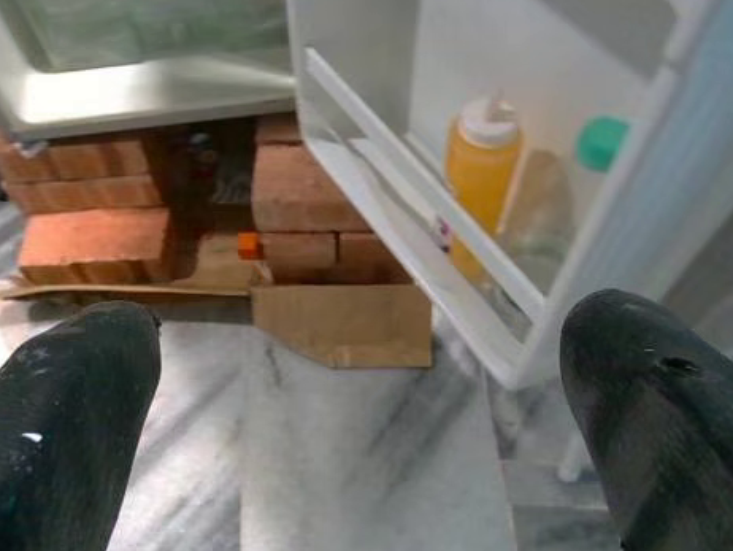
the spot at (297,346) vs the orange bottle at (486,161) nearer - The orange bottle at (486,161)
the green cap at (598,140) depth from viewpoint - 40.8 centimeters
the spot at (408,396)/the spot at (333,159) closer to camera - The spot at (333,159)
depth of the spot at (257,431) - 80.3 centimeters
